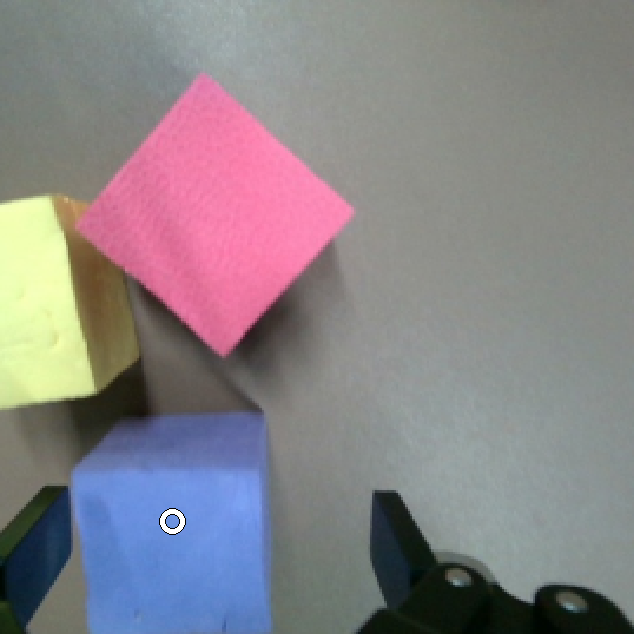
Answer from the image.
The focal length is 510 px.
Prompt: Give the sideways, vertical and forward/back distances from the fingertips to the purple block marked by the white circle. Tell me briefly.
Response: Shift 0.6 inches to the left, 0.1 inches down and 0.0 inches forward.

